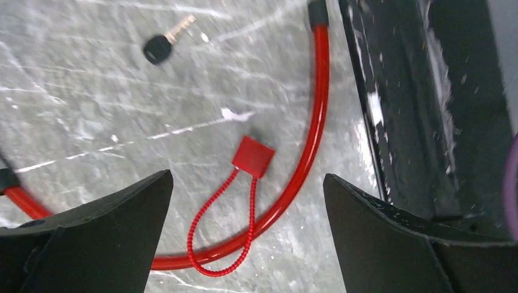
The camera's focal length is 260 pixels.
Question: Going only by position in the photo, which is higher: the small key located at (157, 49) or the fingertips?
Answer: The small key located at (157, 49) is higher in the photo.

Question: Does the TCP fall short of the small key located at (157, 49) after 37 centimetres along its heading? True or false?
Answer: False

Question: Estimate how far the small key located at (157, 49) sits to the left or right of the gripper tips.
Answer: Around 9.7 centimetres to the left.

